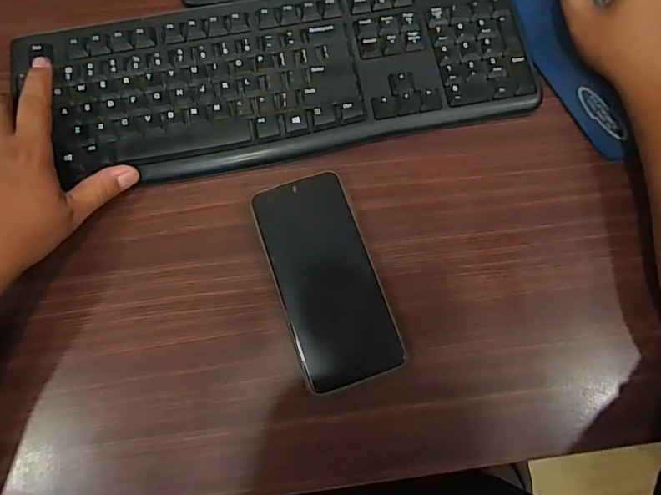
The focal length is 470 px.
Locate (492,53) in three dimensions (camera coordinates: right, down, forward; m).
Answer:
(0.140, -0.168, 0.406)

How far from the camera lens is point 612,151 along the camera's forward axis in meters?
0.40

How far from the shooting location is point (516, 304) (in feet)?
1.22

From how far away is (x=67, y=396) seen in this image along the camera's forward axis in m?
0.35

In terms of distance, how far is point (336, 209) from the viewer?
1.219 feet

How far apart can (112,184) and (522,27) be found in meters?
0.38

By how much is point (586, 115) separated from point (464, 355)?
23.7 cm

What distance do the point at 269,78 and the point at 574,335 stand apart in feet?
1.05

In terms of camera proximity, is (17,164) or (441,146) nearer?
(17,164)

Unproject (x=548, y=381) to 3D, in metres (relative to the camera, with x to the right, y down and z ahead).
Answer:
(0.162, 0.099, 0.355)

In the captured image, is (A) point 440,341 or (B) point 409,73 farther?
(B) point 409,73

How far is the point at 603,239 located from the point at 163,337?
0.36 m

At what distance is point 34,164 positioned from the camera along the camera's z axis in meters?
0.32

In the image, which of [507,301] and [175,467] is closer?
[175,467]

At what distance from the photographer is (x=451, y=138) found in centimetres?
39.7

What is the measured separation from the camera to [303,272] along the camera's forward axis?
0.36 meters

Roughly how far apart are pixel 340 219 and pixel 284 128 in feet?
0.30

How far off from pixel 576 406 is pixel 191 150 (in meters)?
0.36

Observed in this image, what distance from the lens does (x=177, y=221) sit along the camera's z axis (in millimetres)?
382

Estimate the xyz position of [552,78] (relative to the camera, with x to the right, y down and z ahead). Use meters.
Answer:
(0.197, -0.151, 0.420)

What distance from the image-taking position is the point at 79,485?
0.33 metres
